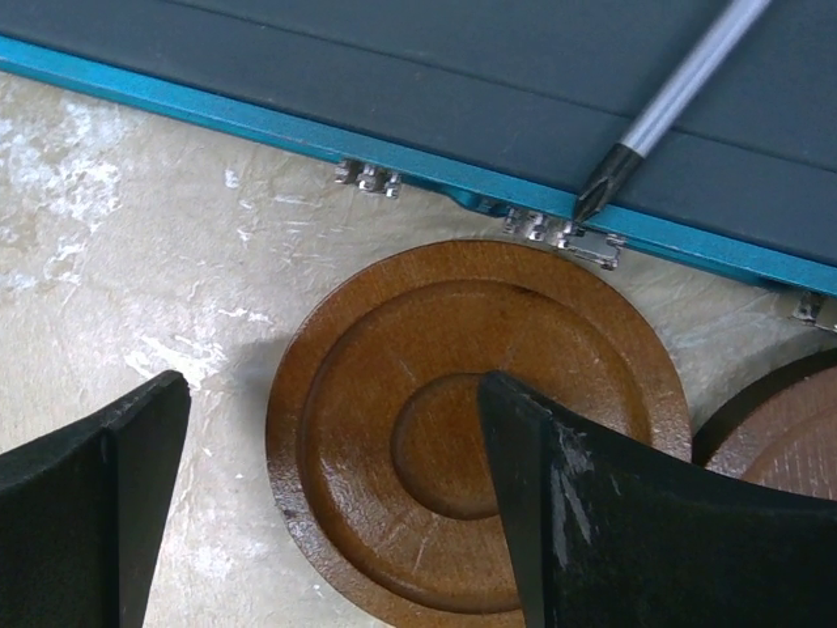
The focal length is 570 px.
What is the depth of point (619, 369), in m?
0.14
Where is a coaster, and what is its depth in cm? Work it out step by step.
Pixel: (464, 308)
Opposite edges: (317, 568), (603, 282)
Size in the image = sqrt((603 - 317)^2 + (568 - 282)^2) = 404 px
Actual size: about 10.9 cm
Distance from the camera = focal length * actual size / size in the image = 570 * 10.9 / 404 = 15.4 cm
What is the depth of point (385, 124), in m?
0.11
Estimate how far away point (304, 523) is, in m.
0.16
